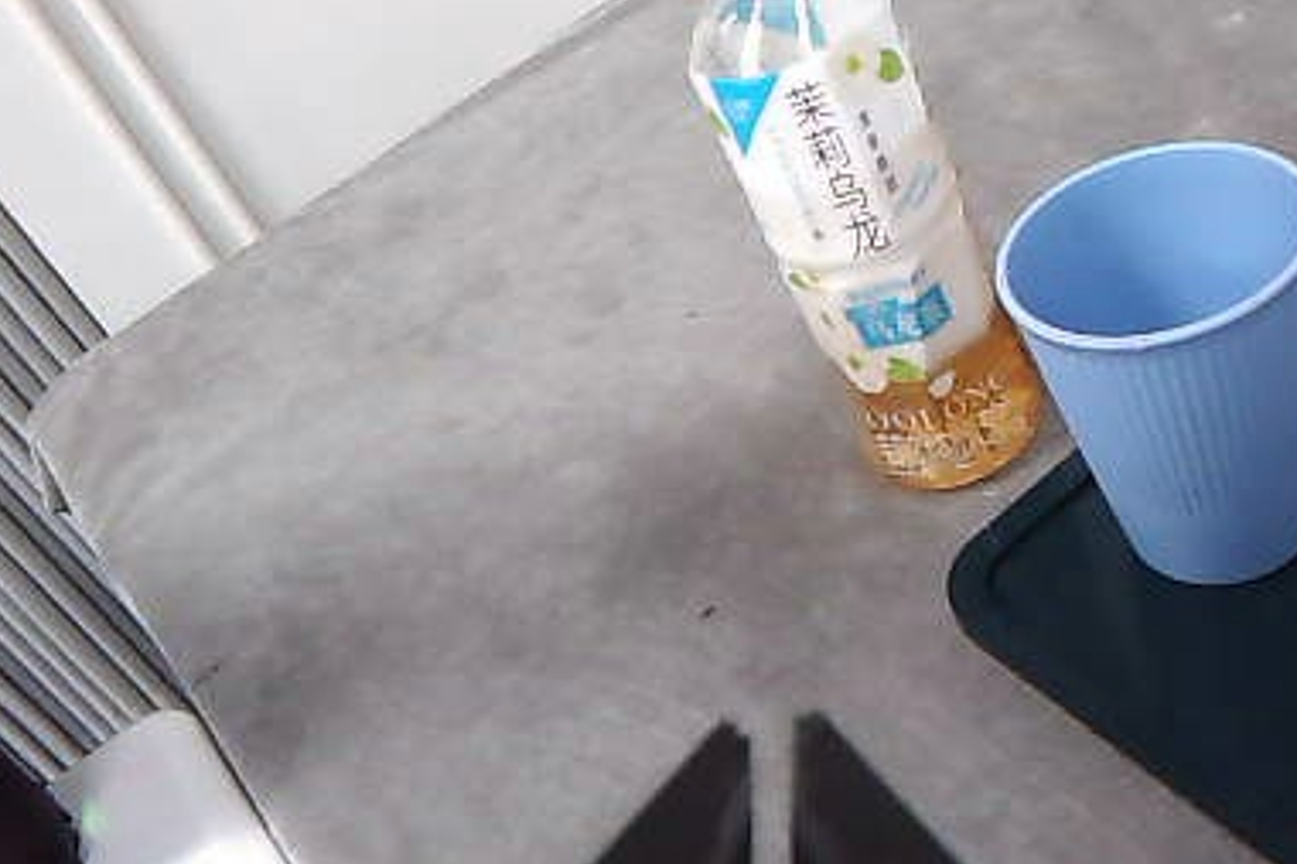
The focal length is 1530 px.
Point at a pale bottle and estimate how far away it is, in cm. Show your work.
Position in the image: (841, 237)
Opposite edges: (752, 214), (943, 140)
Size in pixels = √((943 − 752)² + (214 − 140)²) = 205 px
Actual size ≈ 5.9 cm
Depth = focal length × actual size ÷ size in pixels = 1530 × 5.9 ÷ 205 = 44.0 cm
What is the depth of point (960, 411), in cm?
48.8
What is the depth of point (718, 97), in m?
0.416
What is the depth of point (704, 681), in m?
0.493
